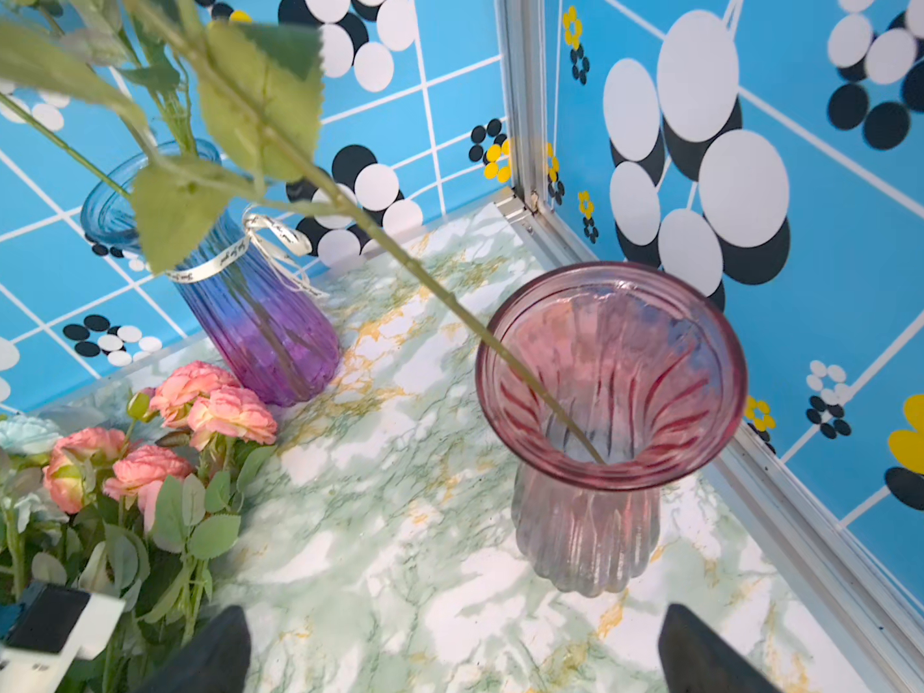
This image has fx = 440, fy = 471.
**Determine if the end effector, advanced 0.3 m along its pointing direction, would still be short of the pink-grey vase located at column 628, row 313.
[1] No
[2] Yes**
[1]

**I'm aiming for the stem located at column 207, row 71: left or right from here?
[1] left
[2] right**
[1]

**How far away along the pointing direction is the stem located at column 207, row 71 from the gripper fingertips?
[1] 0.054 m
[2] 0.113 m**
[1]

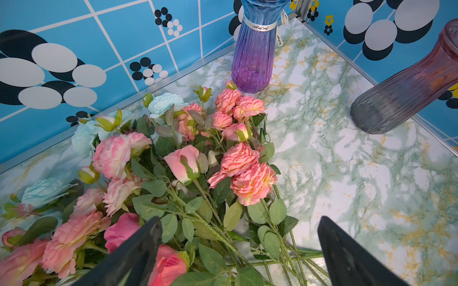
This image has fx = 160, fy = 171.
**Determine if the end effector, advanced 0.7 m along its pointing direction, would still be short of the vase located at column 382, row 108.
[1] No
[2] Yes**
[1]

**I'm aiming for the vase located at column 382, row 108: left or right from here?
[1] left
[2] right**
[2]

